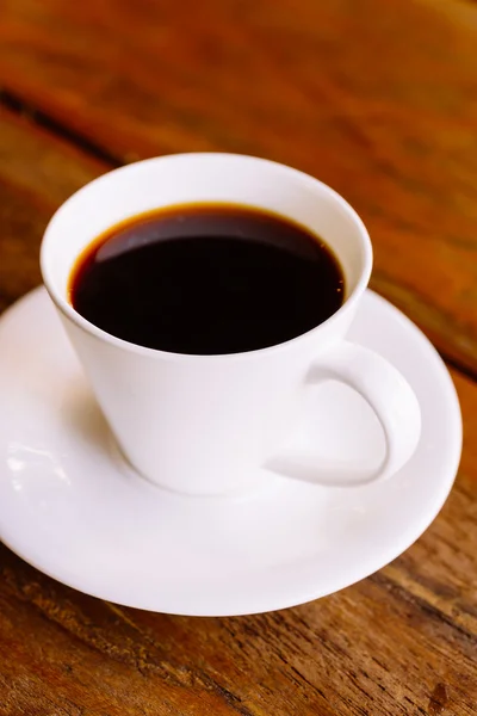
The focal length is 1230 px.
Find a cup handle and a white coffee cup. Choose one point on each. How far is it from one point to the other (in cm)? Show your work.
Cup handle: at (379, 400), depth: about 30.1 cm
White coffee cup: at (241, 387), depth: about 30.5 cm
Difference in the image plane: about 3.4 cm
Depth difference = 30.5 - 30.1 = 0.4 cm
Straight-line distance = sqrt(difference in the image plane^2 + depth difference^2) = sqrt(3.4^2 + 0.4^2) = 3.4 cm
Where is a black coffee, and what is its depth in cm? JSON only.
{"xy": [208, 281], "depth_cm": 34.9}
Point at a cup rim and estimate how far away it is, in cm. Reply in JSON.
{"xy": [206, 357], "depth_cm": 29.4}
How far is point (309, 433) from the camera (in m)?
0.358
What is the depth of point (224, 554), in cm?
32.1
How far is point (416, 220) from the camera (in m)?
0.448
